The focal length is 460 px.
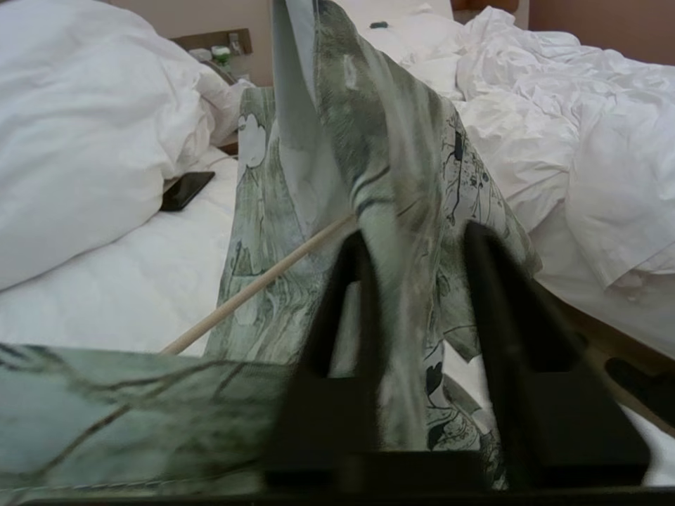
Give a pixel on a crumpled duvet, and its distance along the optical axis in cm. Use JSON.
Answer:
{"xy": [665, 161], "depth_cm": 82.5}

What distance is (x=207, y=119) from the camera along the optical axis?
3.771 ft

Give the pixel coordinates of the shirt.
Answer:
[378, 176]

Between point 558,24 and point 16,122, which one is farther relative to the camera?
point 558,24

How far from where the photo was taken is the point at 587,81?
4.076 ft

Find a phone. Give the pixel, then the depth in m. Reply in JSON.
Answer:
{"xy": [187, 190], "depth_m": 1.005}

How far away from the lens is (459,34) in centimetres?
160.0

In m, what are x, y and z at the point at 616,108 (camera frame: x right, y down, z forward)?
(0.646, -0.336, 1.005)

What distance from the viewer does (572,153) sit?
992mm

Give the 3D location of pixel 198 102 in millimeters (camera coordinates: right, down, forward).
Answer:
(-301, -329, 1038)

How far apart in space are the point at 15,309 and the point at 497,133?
3.353 feet

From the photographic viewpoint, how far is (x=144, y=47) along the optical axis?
3.423 ft

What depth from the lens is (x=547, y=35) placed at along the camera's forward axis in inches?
60.27

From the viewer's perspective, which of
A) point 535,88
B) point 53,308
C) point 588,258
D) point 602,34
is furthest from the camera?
point 602,34

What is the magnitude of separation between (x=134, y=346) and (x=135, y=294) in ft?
0.374

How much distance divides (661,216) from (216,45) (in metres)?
1.582

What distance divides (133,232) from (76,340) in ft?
0.898

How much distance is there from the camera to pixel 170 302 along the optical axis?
0.723 m

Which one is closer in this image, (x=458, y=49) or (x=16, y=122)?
(x=16, y=122)

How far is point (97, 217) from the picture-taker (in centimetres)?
82.6
